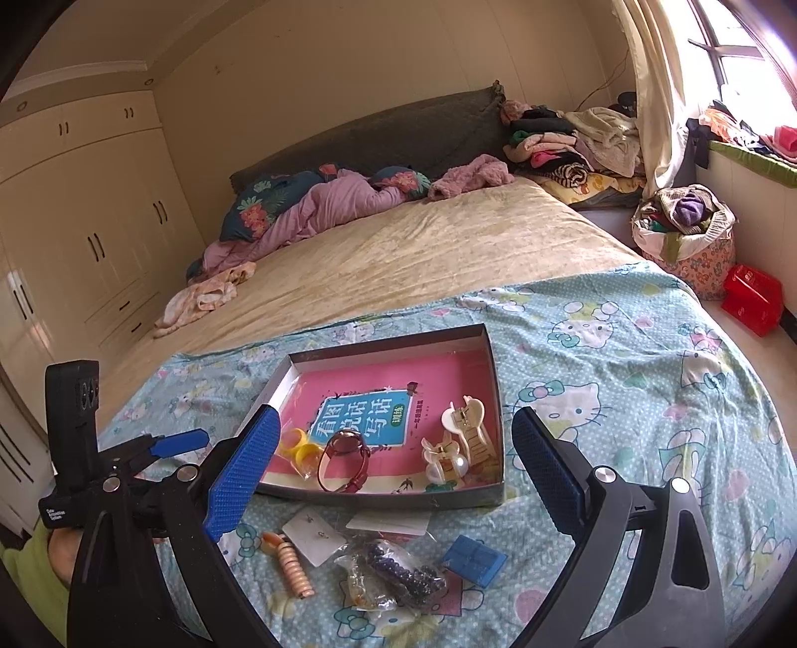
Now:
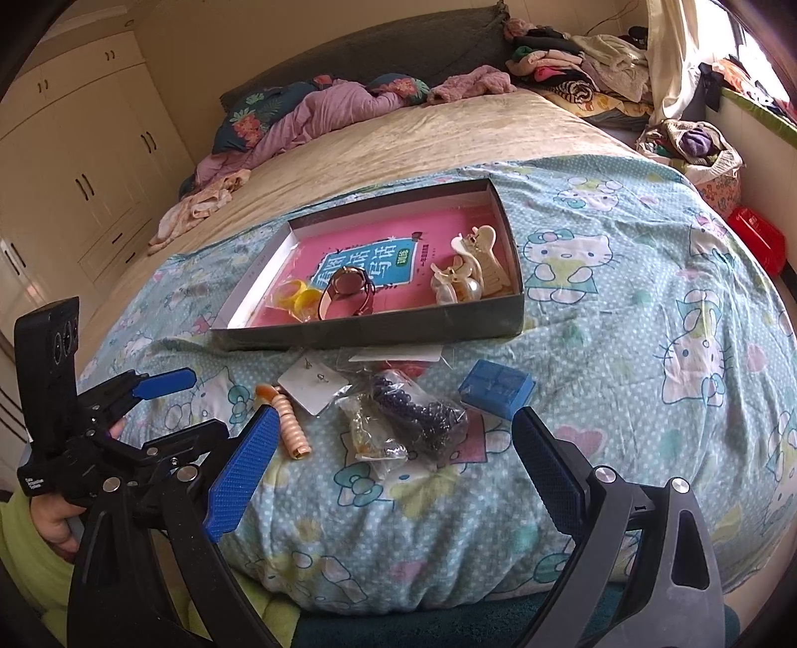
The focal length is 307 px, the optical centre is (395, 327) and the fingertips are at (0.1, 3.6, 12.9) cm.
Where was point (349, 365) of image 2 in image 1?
[346, 530]
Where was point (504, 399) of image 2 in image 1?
[477, 574]
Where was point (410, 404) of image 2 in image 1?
[398, 572]
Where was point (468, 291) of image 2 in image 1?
[455, 467]
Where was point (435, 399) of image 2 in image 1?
[420, 563]
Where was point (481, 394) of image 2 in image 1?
[459, 567]
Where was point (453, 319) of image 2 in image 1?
[439, 502]
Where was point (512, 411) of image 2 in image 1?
[484, 583]
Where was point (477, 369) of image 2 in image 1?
[457, 545]
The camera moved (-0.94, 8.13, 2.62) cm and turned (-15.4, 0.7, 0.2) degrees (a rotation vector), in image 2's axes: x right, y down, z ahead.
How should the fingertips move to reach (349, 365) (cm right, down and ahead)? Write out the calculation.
Match in image 1: (346, 530)
Lens distortion: too large to triangulate
Depth by eye: about 23.3 cm
Right of the camera = (x - centre x) * depth / focal length = (349 - 395) * 23.3 / 307 = -3.5 cm
Down from the camera = (y - centre y) * depth / focal length = (365 - 327) * 23.3 / 307 = 2.9 cm
Offset = (right, down, depth) - fingertips = (-3.5, 2.9, 23.3) - (0.1, 3.6, 12.9) = (-3.6, -0.7, 10.4) cm
Would the fingertips close on that exact spot? no
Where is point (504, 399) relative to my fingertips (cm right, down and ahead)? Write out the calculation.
Match in image 1: (477, 574)
Lens distortion: too large to triangulate
Depth by eye: about 17.1 cm
Right of the camera: about 6.5 cm
Down from the camera: about 4.3 cm
Offset = (right, down, depth) - fingertips = (6.5, 4.3, 17.1) - (0.1, 3.6, 12.9) = (6.4, 0.7, 4.2) cm
Would the fingertips close on that exact spot? no
